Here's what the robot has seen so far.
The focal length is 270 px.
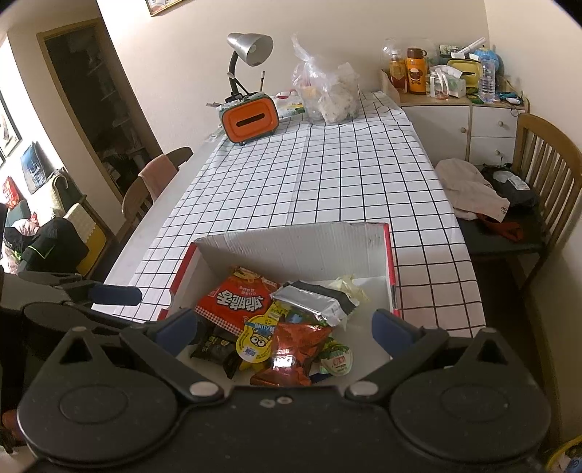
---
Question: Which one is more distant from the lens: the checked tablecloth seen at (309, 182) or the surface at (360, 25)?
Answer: surface at (360, 25)

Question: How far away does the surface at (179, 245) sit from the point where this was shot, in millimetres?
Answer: 579

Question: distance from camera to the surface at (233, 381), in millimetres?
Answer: 312

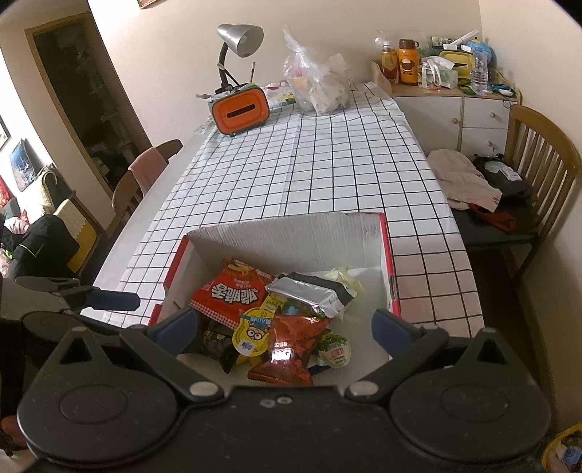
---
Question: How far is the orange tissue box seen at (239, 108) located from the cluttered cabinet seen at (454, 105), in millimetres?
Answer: 793

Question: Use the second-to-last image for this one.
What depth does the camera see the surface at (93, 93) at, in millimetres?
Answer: 2338

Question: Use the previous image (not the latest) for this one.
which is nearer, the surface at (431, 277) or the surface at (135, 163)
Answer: surface at (431, 277)

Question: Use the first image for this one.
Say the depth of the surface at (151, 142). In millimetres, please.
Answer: 2784

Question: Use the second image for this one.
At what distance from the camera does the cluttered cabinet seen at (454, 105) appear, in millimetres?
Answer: 805

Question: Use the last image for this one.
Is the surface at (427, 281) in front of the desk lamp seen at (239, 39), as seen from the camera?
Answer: Yes.

